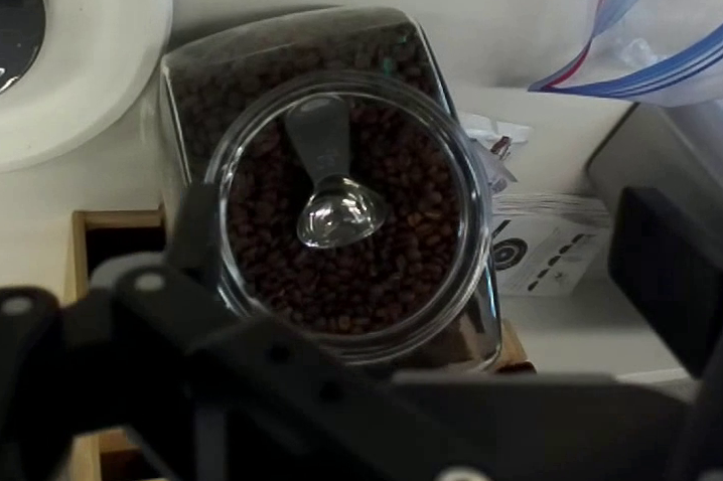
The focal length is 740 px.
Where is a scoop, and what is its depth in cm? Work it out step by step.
Location: (344, 213)
Opposite edges: (297, 105), (351, 243)
Apparent size = √((351 − 297)² + (243 − 105)²) = 148 px
Physical size ≈ 6.5 cm
Distance from the camera = focal length × physical size / apparent size = 740 × 6.5 / 148 = 32.5 cm
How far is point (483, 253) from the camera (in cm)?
32.5
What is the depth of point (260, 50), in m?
0.360
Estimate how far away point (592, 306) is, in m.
0.733
